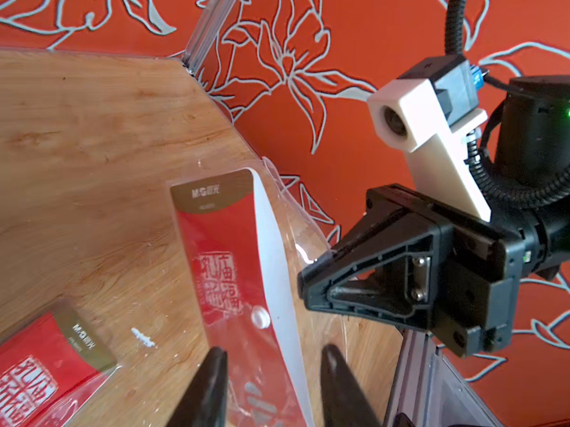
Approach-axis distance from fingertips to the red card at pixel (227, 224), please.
The approach depth from the fingertips to the red card at pixel (227, 224) is about 83 mm.
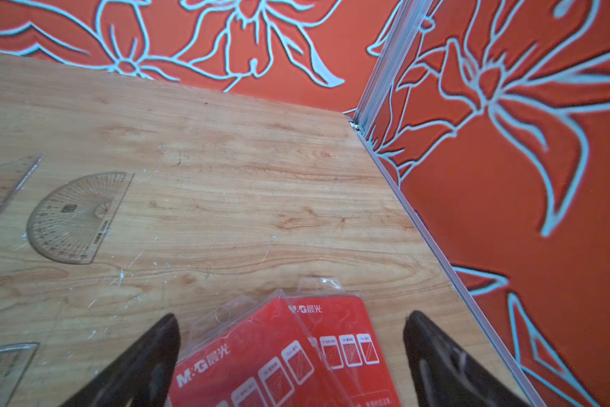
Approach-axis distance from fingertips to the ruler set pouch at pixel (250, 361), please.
The approach depth from the fingertips to the ruler set pouch at pixel (250, 361) is about 22 mm.
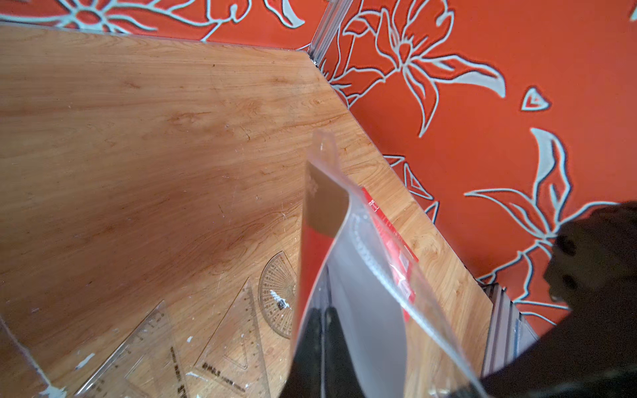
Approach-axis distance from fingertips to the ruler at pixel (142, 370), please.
The approach depth from the fingertips to the ruler at pixel (142, 370) is about 39 mm.
